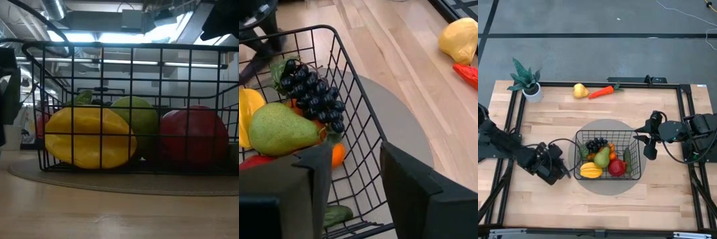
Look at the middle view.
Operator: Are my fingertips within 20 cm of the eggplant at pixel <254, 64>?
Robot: No
